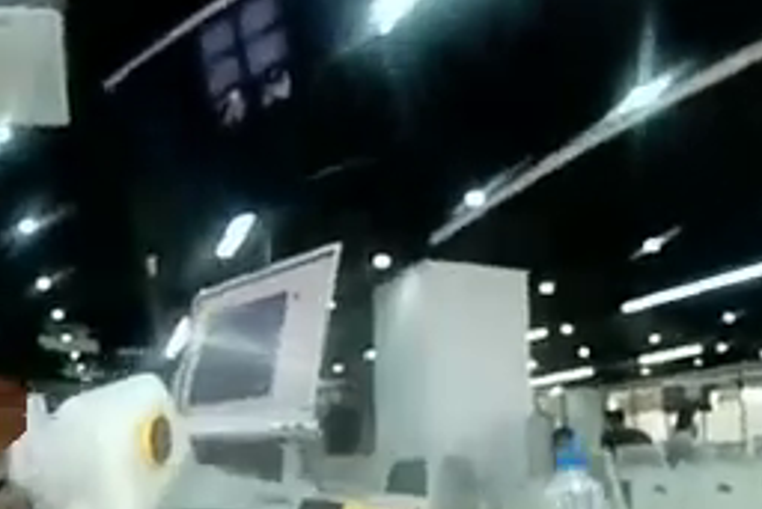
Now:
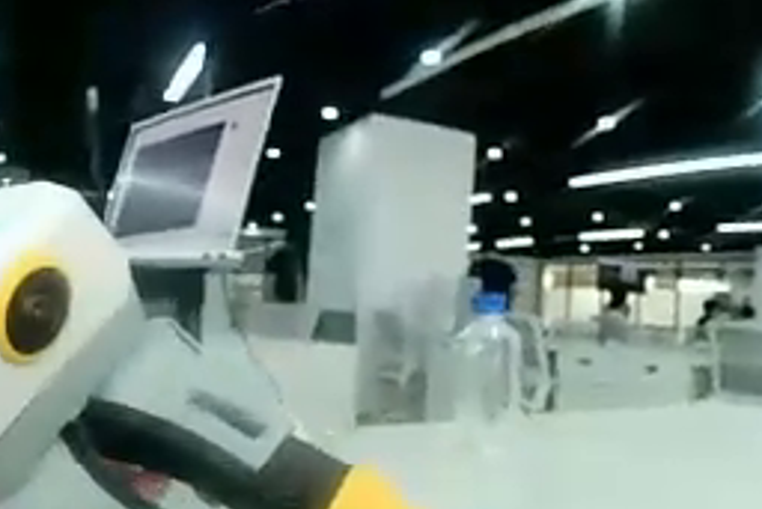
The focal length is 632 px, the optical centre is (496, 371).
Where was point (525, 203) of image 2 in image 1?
[581, 334]
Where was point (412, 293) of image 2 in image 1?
[480, 435]
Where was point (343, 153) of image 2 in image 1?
[399, 300]
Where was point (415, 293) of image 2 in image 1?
[483, 435]
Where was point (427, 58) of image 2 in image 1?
[471, 199]
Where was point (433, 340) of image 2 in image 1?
[506, 483]
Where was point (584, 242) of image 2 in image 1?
[644, 365]
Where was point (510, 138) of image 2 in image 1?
[559, 270]
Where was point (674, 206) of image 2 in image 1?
[728, 318]
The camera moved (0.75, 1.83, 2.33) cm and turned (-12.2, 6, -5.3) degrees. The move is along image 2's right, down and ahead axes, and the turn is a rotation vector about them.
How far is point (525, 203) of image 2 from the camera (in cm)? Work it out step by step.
Match in image 1: (581, 334)
Lens distortion: small
Corrected for the turn = (581, 334) rotated by (12.2, -6, 5.3) degrees = (525, 201)
Disparity in y = 201 - 203 = -2 px, too small to triangulate
Depth: about 540.6 cm
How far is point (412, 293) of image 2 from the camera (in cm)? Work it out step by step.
Match in image 1: (480, 435)
Lens distortion: small
Corrected for the turn = (480, 435) rotated by (12.2, -6, 5.3) degrees = (413, 295)
Disparity in y = 295 - 293 = 2 px, too small to triangulate
Depth: about 458.3 cm
